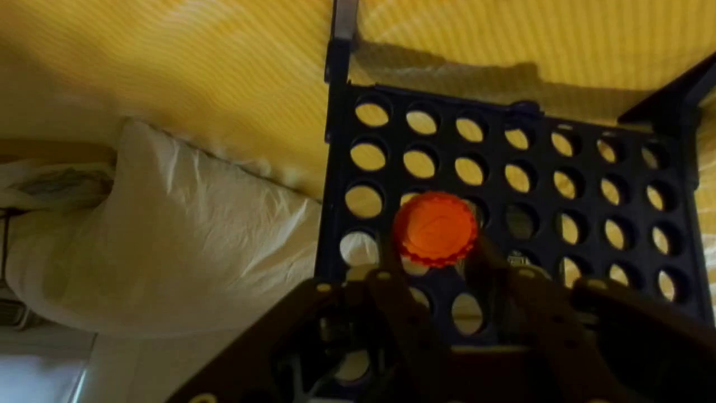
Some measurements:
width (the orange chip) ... 3.2 cm.
